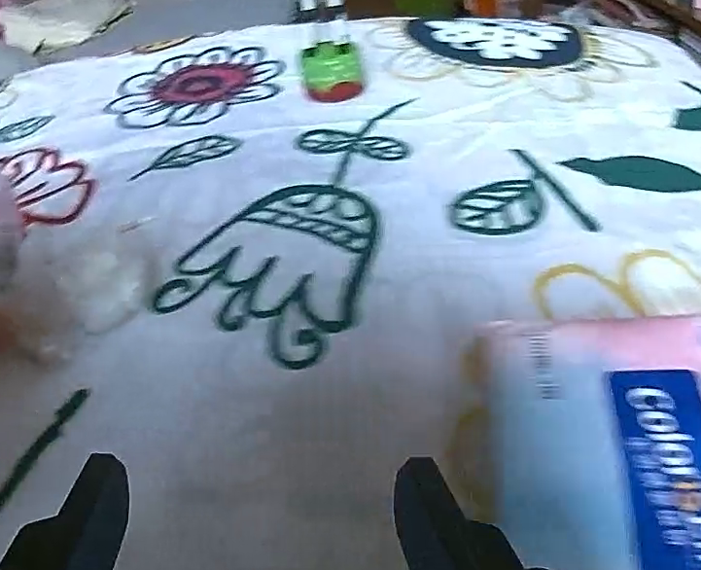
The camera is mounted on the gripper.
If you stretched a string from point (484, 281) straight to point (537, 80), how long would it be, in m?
Somewhere around 0.23 m.
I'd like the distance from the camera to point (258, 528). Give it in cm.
It's about 18 cm away.
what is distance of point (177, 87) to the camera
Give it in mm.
The camera is 457 mm from point (177, 87).
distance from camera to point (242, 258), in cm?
It's about 28 cm away.
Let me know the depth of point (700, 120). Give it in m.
Roughly 0.36 m.
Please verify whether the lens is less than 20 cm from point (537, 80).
Nope.
